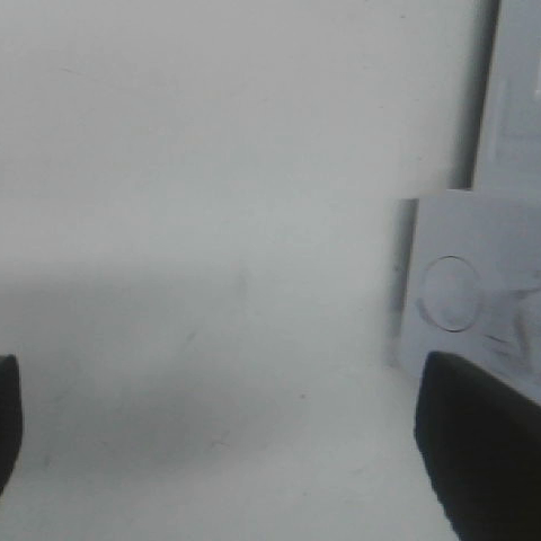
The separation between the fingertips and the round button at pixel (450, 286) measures 193 millimetres.
